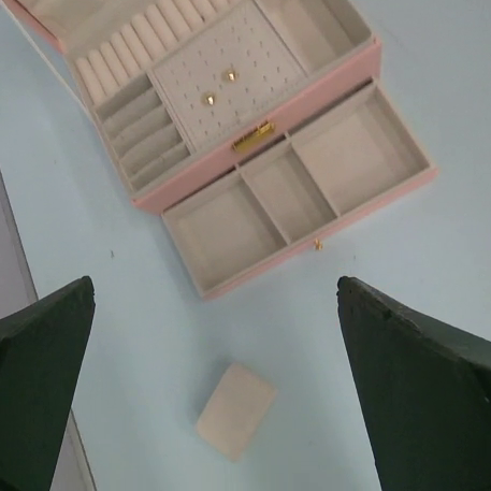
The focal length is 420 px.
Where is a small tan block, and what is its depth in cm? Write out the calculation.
Location: (242, 399)
Opposite edges: (214, 446), (256, 375)
Span in pixels = sqrt((256 - 214)^2 + (446 - 375)^2) = 82 px
True span: about 6.8 cm
Distance from the camera = focal length * true span / span in pixels = 420 * 6.8 / 82 = 34.8 cm
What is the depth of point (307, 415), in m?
0.356
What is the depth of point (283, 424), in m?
0.362
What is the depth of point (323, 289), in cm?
36.6
